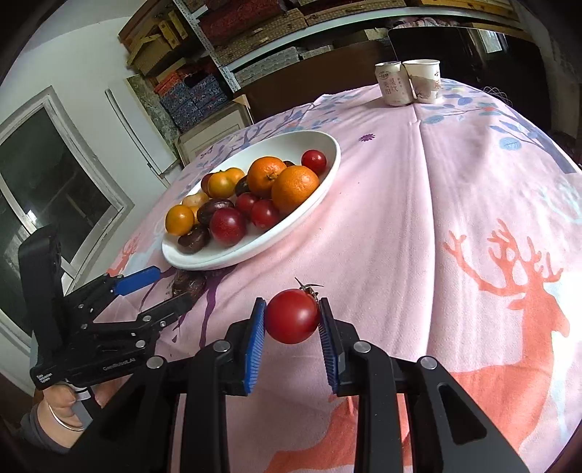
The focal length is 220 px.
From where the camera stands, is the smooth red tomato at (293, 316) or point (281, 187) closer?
the smooth red tomato at (293, 316)

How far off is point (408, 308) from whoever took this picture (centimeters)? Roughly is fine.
12 centimeters

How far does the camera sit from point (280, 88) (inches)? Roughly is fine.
40 inches

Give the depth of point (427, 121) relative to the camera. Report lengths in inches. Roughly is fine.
10 inches

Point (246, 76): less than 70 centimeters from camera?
no

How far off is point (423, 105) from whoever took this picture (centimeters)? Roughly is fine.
29 centimeters

